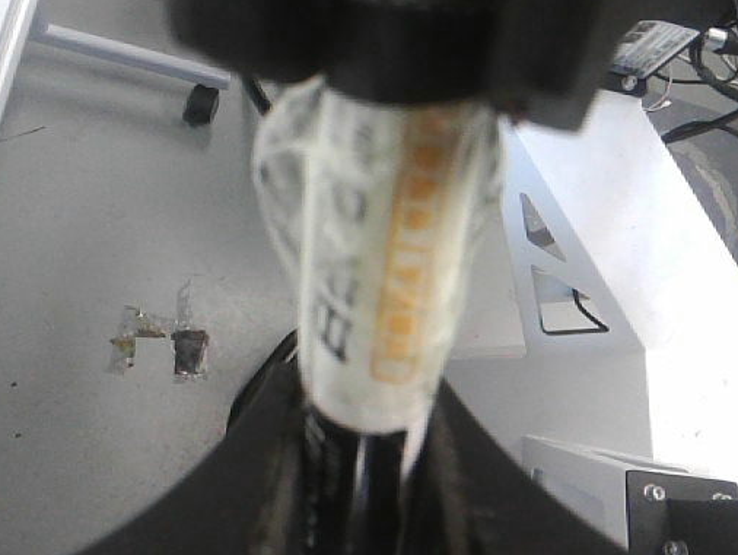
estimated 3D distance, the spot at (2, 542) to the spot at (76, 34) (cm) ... 73.3
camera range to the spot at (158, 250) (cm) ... 110.3
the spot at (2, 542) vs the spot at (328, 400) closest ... spot at (328, 400)
